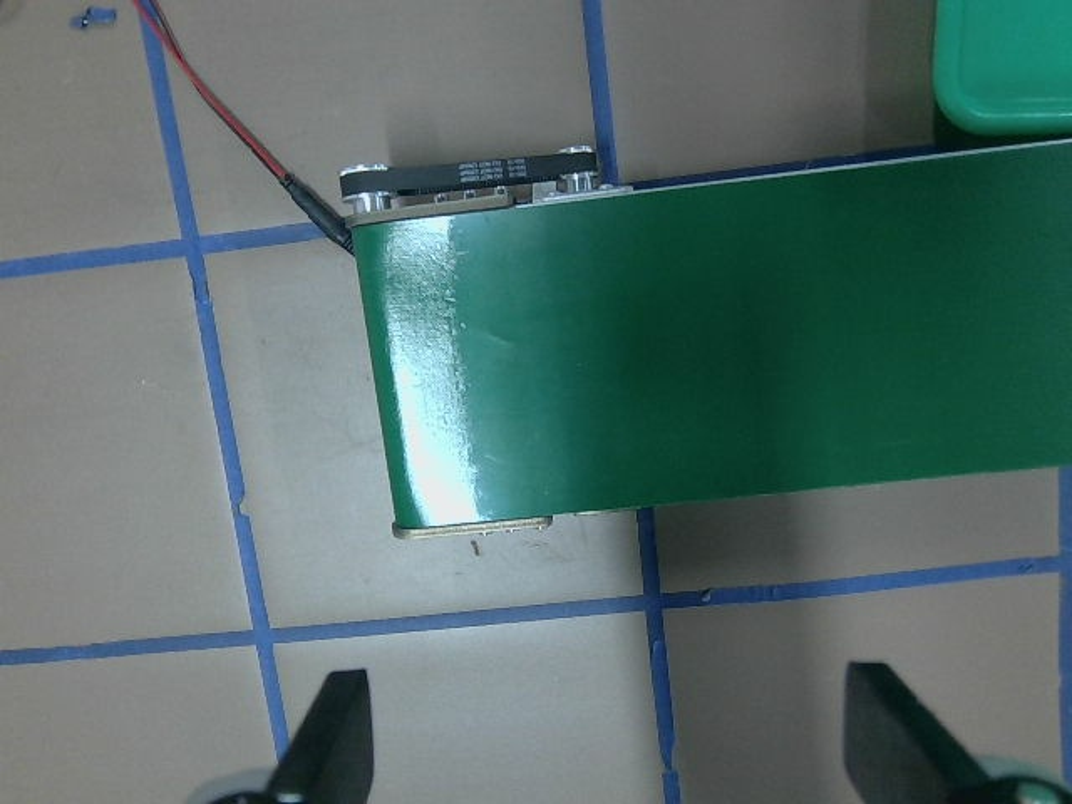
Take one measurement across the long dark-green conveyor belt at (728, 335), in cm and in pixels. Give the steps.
Real span ≈ 14.6 cm
Opposite edges: (712, 185), (746, 495)
Span in pixels = √((746 − 712)² + (495 − 185)²) = 312 px
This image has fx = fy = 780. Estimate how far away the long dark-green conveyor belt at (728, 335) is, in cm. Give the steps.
Depth = focal length × real span / span in pixels = 780 × 14.6 / 312 = 36.5 cm
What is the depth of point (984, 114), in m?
0.384
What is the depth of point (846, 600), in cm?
45.8
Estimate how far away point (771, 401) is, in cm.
36.8
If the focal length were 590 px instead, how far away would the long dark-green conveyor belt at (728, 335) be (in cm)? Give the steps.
Depth = focal length × real span / span in pixels = 590 × 14.6 / 312 = 27.6 cm
